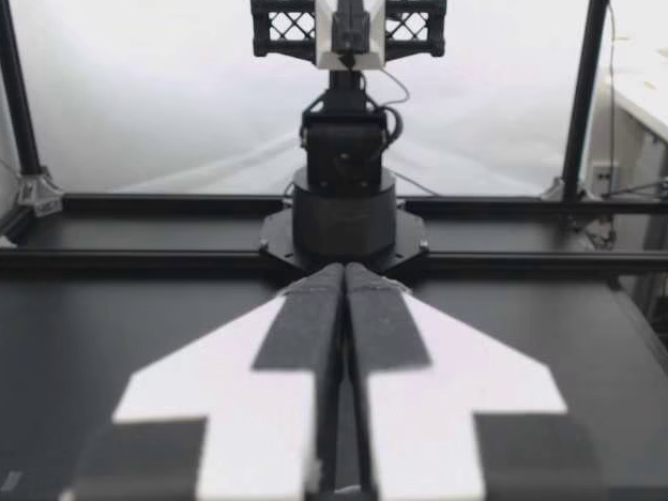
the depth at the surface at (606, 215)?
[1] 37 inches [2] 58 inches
1
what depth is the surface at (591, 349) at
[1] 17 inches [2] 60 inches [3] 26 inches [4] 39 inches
3
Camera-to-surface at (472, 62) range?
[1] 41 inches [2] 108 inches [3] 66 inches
1
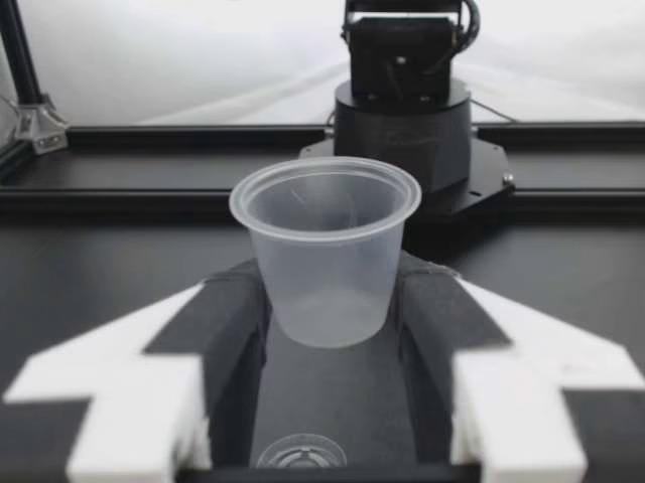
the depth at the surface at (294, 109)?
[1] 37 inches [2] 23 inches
1
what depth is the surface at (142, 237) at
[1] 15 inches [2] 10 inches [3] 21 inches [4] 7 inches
3
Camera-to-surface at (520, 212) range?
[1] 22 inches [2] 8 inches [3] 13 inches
1
